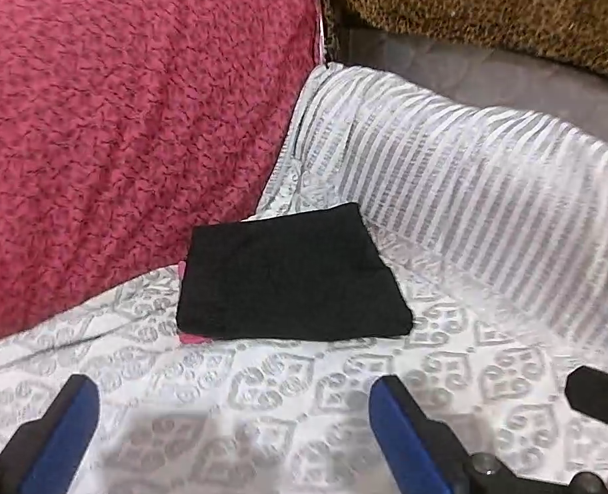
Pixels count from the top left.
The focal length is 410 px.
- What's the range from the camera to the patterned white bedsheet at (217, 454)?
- 327 mm
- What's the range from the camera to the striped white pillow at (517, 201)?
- 468 mm
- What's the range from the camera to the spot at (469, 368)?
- 424 mm
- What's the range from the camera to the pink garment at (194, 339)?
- 473 mm
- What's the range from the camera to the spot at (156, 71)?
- 498 mm
